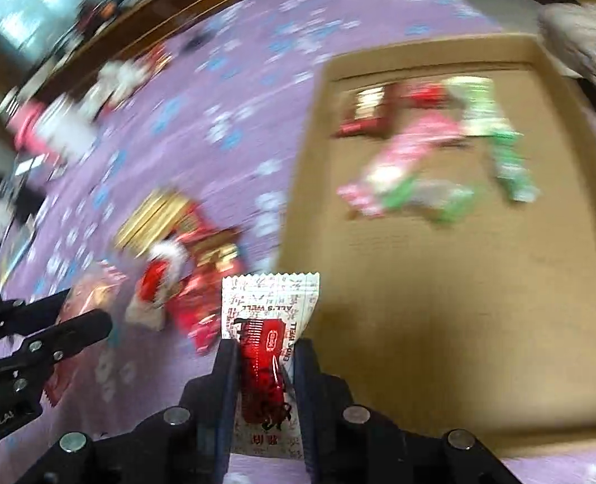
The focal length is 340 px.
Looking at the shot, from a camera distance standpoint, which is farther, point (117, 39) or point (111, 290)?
point (117, 39)

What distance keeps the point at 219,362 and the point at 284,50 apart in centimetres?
43.3

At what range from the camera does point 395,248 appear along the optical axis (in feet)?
0.68

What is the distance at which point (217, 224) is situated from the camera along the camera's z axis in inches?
11.22

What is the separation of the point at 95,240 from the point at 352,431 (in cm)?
37.4

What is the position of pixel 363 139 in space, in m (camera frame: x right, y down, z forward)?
(0.054, -0.083, 0.268)

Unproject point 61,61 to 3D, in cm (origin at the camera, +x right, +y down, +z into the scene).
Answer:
(-95.4, -77.3, 102.6)

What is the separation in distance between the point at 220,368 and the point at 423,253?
0.14 m

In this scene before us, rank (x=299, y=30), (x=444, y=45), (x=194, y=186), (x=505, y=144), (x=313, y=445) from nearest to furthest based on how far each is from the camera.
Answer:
1. (x=313, y=445)
2. (x=505, y=144)
3. (x=444, y=45)
4. (x=194, y=186)
5. (x=299, y=30)

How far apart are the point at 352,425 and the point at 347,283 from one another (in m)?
0.14

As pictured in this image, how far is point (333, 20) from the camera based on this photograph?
41.9cm

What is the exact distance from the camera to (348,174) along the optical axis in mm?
255

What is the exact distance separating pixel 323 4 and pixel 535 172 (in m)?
0.46

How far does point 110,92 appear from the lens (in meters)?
0.59

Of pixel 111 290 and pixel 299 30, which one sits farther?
pixel 299 30

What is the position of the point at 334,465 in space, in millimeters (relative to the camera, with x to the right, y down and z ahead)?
(9, 49, 65)

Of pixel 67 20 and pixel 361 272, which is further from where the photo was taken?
pixel 67 20

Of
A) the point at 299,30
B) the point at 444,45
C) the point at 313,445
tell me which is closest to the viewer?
the point at 313,445

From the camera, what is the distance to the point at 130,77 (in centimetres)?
56.7

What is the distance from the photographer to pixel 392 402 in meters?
0.16

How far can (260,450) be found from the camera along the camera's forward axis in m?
0.11

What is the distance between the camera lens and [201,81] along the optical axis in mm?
447

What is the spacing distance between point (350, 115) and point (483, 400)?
0.725 feet
